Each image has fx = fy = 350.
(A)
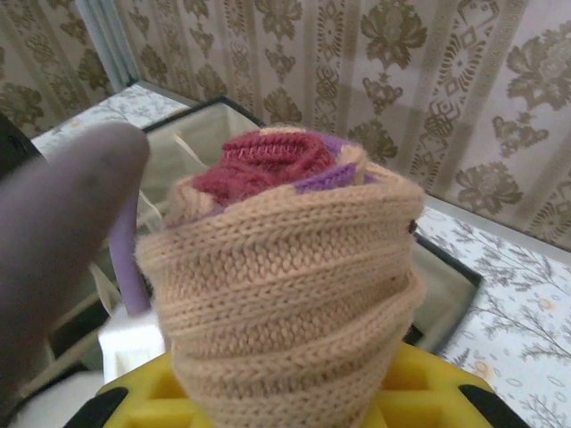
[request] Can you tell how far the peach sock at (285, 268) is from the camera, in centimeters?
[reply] approx. 4.5 cm
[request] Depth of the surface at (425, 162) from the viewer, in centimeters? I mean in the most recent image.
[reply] approx. 41.1 cm
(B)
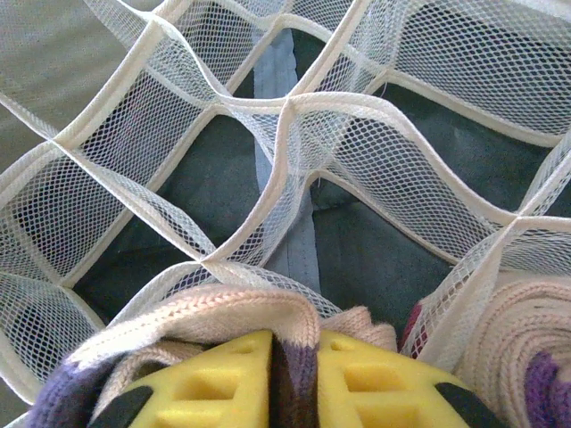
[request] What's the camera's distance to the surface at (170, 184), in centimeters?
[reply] approx. 20.6 cm
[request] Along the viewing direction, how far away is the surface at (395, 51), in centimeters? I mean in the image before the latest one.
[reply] approx. 35.0 cm
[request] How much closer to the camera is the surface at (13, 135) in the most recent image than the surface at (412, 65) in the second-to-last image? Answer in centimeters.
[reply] 15.5 cm
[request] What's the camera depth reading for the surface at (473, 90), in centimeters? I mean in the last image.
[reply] approx. 17.5 cm
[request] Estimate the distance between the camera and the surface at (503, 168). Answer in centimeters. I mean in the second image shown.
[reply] approx. 16.6 cm
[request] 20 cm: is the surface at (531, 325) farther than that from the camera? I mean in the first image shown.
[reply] yep
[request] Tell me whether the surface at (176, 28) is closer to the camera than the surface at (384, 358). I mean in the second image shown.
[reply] nope
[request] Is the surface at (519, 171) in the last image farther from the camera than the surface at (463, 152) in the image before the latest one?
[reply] nope
